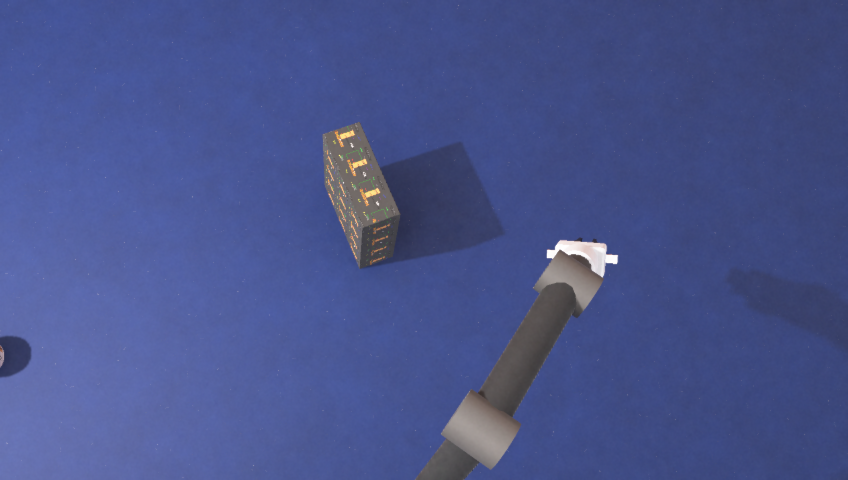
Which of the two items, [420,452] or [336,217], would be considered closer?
[420,452]

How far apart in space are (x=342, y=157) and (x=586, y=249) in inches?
16.71

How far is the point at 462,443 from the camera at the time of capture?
84.1 cm

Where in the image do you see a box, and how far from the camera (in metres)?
(360, 195), 1.284 metres

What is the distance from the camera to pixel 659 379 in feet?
4.730

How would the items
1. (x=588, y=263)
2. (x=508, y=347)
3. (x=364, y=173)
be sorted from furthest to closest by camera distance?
(x=364, y=173) > (x=588, y=263) > (x=508, y=347)

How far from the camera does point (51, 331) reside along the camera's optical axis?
137.5cm

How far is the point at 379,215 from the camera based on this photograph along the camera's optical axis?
1.276m

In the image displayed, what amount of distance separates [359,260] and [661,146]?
61.3cm

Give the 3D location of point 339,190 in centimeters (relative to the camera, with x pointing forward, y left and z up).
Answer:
(135.4, 13.4, 7.9)

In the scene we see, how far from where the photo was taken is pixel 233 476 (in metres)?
1.327

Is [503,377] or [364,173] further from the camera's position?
[364,173]

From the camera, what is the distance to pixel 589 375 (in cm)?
143.3

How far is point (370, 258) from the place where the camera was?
142.7 cm

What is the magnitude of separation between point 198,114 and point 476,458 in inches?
36.61

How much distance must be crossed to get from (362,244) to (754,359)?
0.706 metres

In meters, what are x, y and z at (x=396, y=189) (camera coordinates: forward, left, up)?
(1.514, 0.049, 0.090)

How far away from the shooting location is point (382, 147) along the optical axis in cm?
153.9
